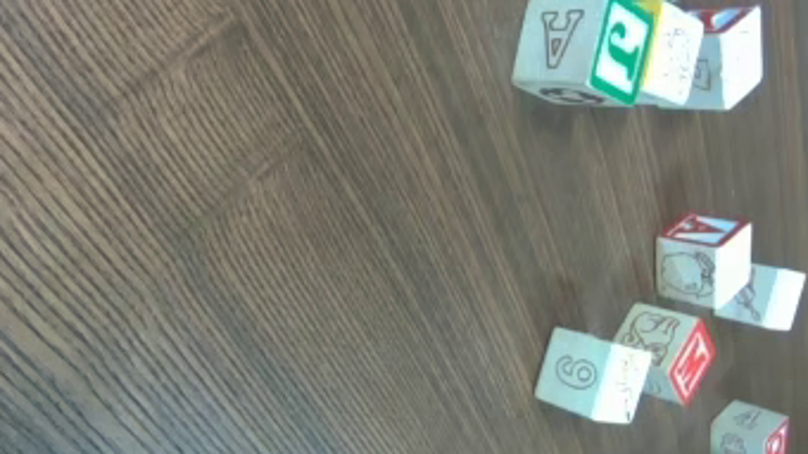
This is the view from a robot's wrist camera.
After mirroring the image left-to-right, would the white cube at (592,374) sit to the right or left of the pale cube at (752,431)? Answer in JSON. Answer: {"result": "right"}
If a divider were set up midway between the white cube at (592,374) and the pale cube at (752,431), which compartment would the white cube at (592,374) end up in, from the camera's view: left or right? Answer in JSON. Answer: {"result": "left"}
